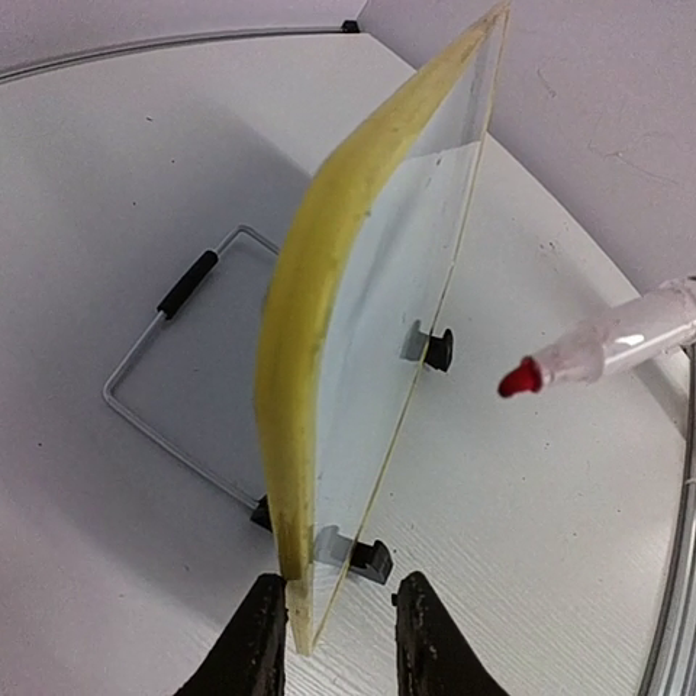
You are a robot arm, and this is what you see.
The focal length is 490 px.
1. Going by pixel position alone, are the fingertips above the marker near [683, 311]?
No.
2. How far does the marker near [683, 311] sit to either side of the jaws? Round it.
To line the gripper up with the marker near [683, 311], it needs to move 5 cm right.
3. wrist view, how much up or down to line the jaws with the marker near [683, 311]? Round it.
The up/down offset of the marker near [683, 311] from the tool axis, in the gripper's frame, is 7 cm up.
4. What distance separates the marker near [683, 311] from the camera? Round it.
The z-distance from the camera to the marker near [683, 311] is 6 cm.
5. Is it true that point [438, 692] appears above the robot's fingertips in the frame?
No.
